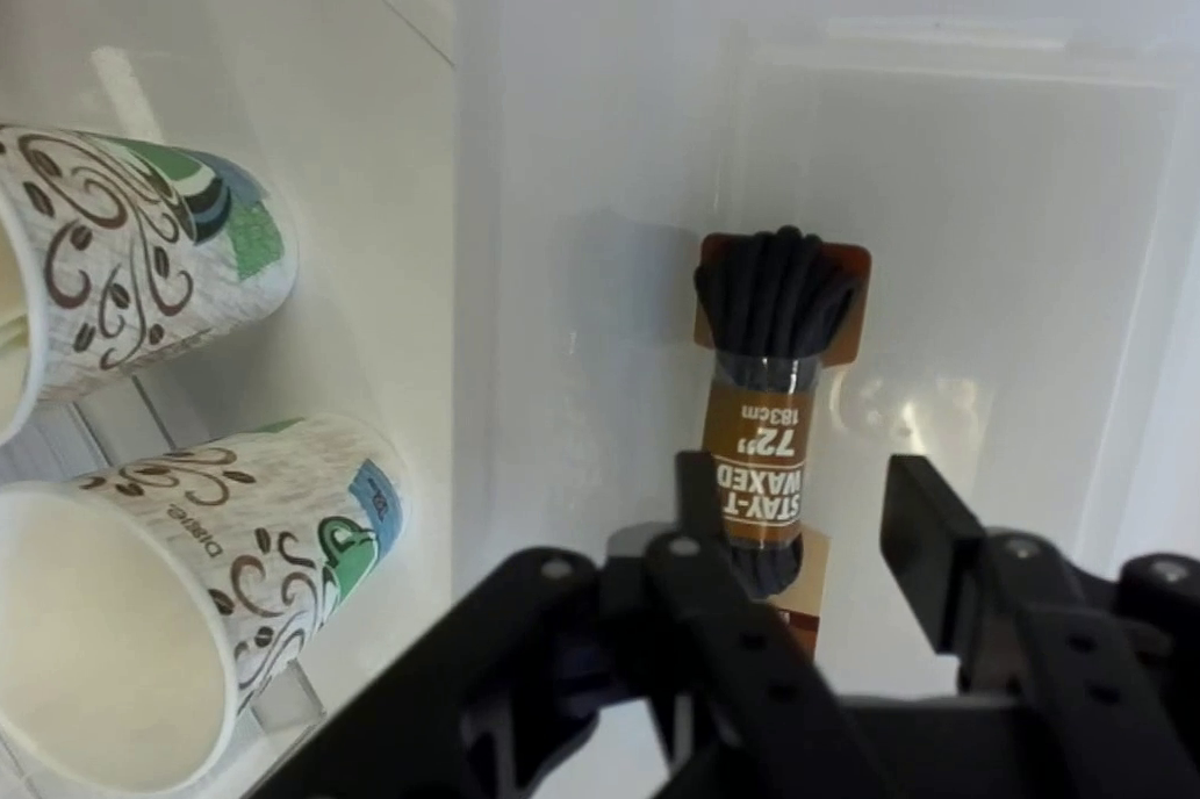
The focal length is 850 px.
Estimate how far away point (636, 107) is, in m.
0.255
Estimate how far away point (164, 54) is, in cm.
29.2
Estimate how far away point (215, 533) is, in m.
0.221
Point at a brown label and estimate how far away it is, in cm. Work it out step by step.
Position in the image: (757, 422)
Opposite edges: (745, 541), (760, 392)
Span in pixels = √((760 − 745)² + (541 − 392)²) = 150 px
Actual span ≈ 4.3 cm
Depth = focal length × actual span / span in pixels = 850 × 4.3 / 150 = 24.4 cm
